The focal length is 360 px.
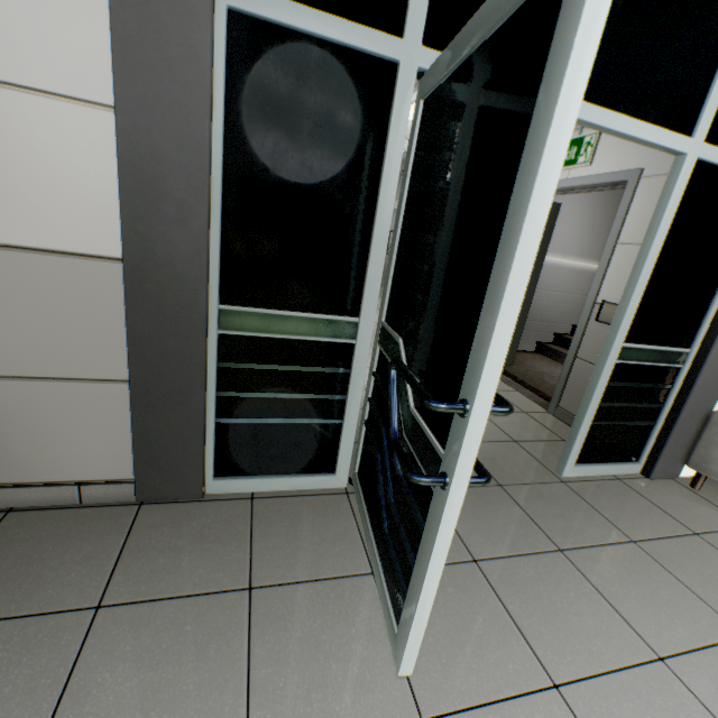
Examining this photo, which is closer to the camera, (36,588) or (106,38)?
(106,38)

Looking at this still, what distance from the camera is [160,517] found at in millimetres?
1629

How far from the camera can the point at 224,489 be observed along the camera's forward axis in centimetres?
183

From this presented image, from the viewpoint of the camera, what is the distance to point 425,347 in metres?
1.21

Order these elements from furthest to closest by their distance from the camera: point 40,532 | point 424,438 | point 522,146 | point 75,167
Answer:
1. point 40,532
2. point 75,167
3. point 424,438
4. point 522,146

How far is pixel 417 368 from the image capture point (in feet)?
4.15

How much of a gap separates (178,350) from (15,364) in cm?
59

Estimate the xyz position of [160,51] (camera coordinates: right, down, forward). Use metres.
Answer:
(-0.65, -1.01, 1.17)

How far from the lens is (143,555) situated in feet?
4.72

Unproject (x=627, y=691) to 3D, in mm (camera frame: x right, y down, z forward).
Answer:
(925, 1146, 1236)

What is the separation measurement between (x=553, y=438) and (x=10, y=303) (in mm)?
3488

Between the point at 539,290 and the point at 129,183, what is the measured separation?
570 cm

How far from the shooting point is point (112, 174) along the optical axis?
4.17 feet

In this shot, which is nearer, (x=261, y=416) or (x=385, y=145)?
(x=385, y=145)

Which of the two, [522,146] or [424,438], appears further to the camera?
[424,438]

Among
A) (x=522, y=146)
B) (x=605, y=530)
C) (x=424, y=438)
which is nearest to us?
(x=522, y=146)

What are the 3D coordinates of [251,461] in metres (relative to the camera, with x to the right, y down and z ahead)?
(-0.55, 0.53, 1.84)

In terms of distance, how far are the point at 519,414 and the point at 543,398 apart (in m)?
0.70

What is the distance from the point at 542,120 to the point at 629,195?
2947mm

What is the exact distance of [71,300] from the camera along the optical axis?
1.37m

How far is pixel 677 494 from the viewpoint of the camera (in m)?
2.48

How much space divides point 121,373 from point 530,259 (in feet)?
5.16

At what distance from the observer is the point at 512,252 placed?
76 centimetres
